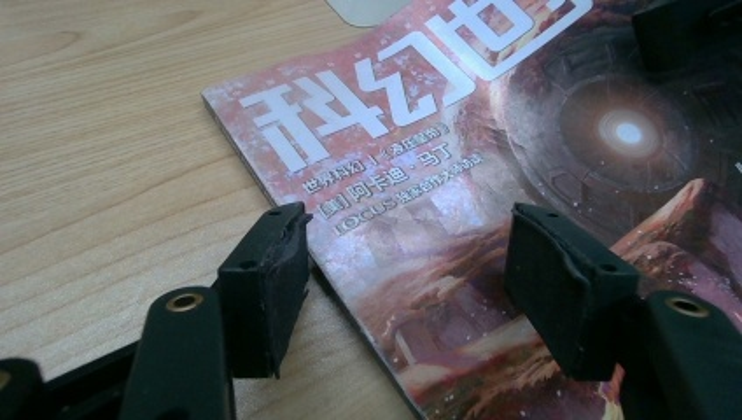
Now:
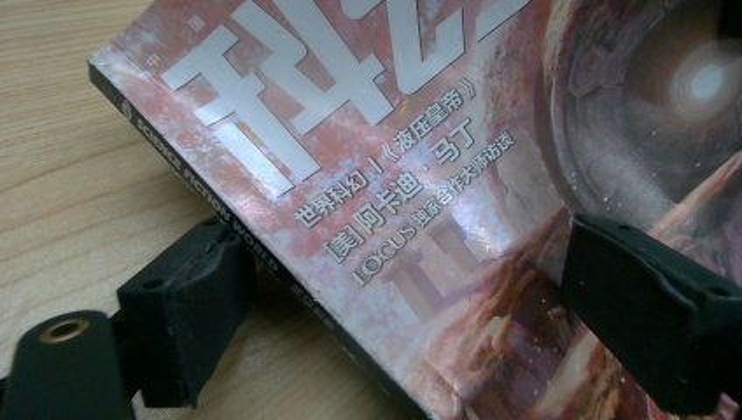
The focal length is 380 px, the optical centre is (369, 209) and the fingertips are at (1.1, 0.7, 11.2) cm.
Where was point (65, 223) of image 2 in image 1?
[176, 224]
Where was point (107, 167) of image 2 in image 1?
[210, 176]
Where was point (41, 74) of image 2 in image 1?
[165, 98]
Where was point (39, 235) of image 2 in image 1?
[156, 234]
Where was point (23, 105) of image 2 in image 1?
[151, 125]
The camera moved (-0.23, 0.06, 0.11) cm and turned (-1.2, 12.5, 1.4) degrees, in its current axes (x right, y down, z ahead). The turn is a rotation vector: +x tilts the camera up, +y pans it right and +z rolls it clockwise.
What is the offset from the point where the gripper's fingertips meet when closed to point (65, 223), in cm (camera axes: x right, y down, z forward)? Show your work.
Match in image 1: (176, 224)
Lens distortion: small
With the camera's turn undone = (176, 224) rotated by (1.2, -12.5, -1.4) degrees = (57, 224)
Disparity in x = 57 − 65 = -8 px, too small to triangulate
Depth ≈ 9.7 cm
Right of the camera = (x − centre x) × depth ÷ focal length = (65 − 369) × 9.7 ÷ 380 = -7.8 cm
Down from the camera = (y − centre y) × depth ÷ focal length = (223 − 209) × 9.7 ÷ 380 = 0.4 cm
Offset = (right, down, depth) − fingertips = (-7.8, 0.4, 9.7) − (1.1, 0.7, 11.2) = (-8.9, -0.3, -1.5) cm
Between the fingers? no
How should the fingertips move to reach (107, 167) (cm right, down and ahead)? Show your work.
Match in image 1: (210, 176)
Lens distortion: small
With the camera's turn undone = (210, 176) rotated by (1.2, -12.5, -1.4) degrees = (99, 169)
Disparity in x = 99 − 107 = -8 px, too small to triangulate
Depth ≈ 11.0 cm
Right of the camera = (x − centre x) × depth ÷ focal length = (107 − 369) × 11.0 ÷ 380 = -7.6 cm
Down from the camera = (y − centre y) × depth ÷ focal length = (167 − 209) × 11.0 ÷ 380 = -1.2 cm
Offset = (right, down, depth) − fingertips = (-7.6, -1.2, 11.0) − (1.1, 0.7, 11.2) = (-8.7, -1.9, -0.2) cm
Between the fingers? no
